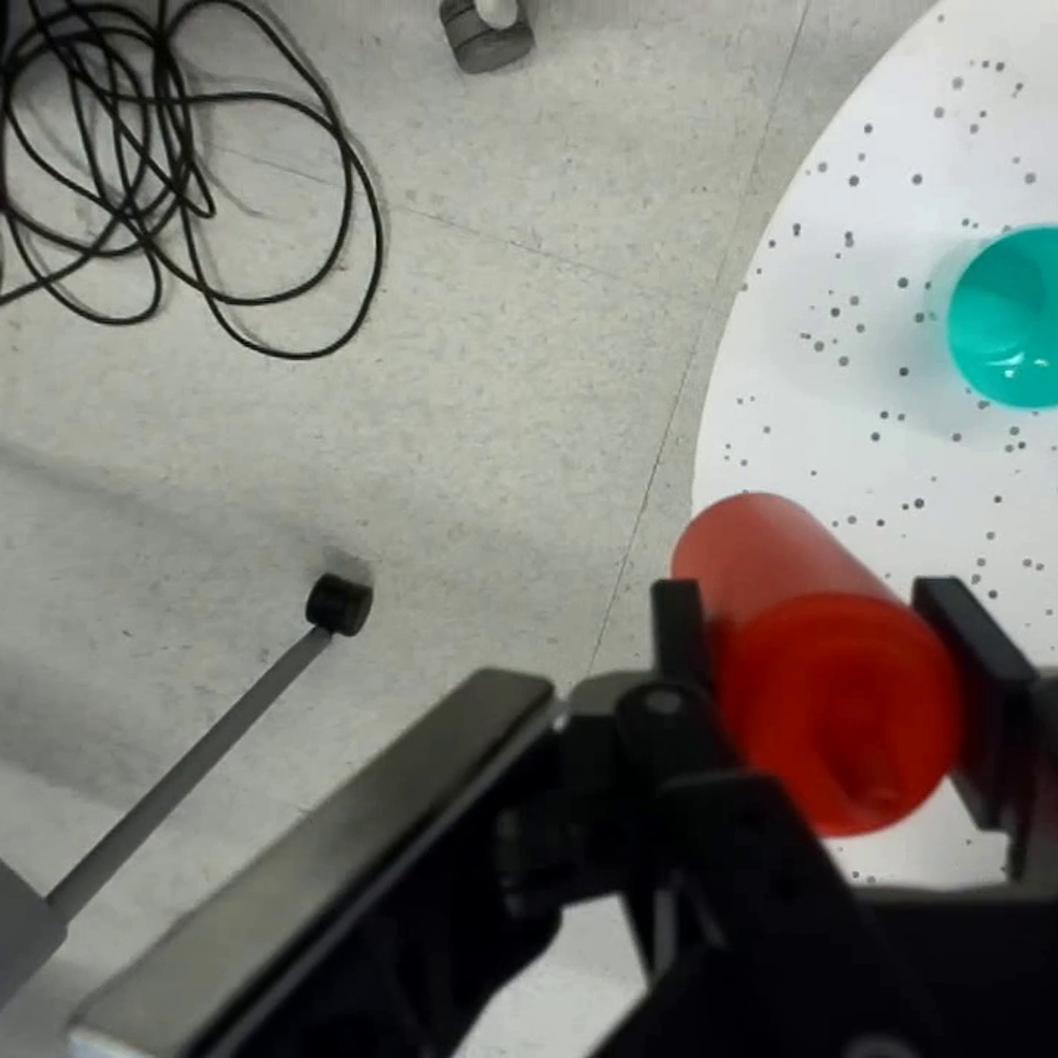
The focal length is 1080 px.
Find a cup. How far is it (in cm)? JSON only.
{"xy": [1041, 316], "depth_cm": 29.3}
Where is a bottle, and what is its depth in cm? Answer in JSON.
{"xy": [839, 714], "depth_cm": 14.4}
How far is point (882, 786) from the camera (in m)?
0.144
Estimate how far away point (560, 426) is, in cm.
96.7
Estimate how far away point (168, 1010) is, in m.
0.080
